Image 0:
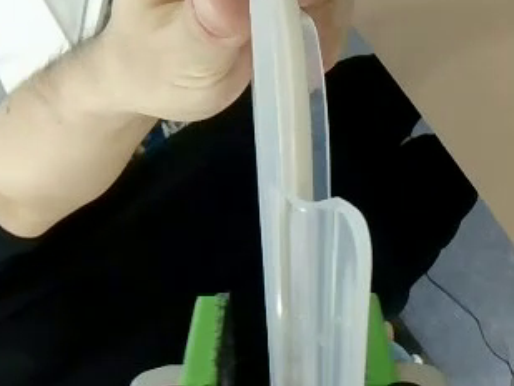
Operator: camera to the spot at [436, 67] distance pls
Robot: 55.4 centimetres
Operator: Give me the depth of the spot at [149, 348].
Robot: 56.8 centimetres
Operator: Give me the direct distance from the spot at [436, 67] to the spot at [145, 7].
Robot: 39.9 centimetres
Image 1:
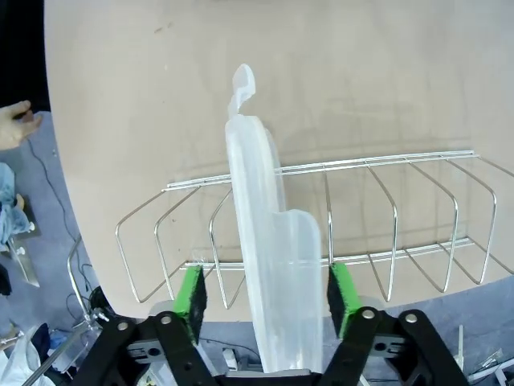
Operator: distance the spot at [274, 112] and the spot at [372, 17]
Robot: 12.4 centimetres
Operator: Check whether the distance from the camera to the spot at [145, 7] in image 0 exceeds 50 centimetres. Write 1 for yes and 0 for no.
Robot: 0
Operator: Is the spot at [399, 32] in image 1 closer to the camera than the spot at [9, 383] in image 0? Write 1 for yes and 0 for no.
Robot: 1
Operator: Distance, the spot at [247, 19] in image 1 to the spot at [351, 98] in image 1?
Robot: 11.5 centimetres
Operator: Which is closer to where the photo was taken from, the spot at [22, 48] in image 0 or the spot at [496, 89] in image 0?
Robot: The spot at [496, 89] in image 0
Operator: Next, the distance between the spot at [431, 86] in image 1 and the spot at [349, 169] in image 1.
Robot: 10.8 centimetres
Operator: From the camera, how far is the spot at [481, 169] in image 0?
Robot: 56.4 centimetres
